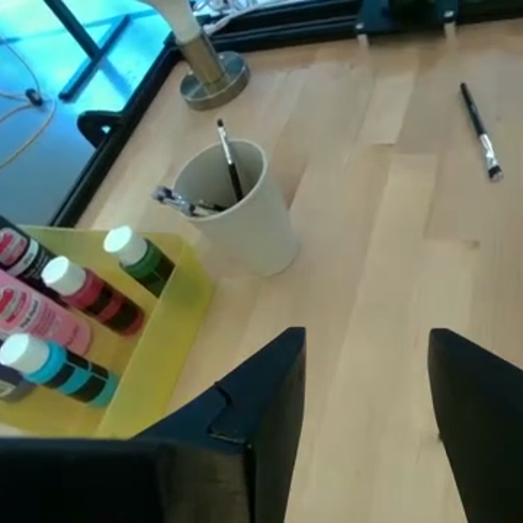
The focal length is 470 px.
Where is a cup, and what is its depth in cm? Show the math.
Position in the image: (249, 230)
Edges: (209, 147), (262, 275)
Size in pixels = sqrt((262 - 209)**2 + (275 - 147)**2) = 139 px
Physical size ~ 12.0 cm
Distance from the camera = focal length * physical size / size in pixels = 470 * 12.0 / 139 = 40.6 cm
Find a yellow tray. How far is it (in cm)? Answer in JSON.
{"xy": [146, 356], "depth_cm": 36.5}
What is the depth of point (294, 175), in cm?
50.3
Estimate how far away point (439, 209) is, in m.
0.421
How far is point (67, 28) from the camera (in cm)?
272.6
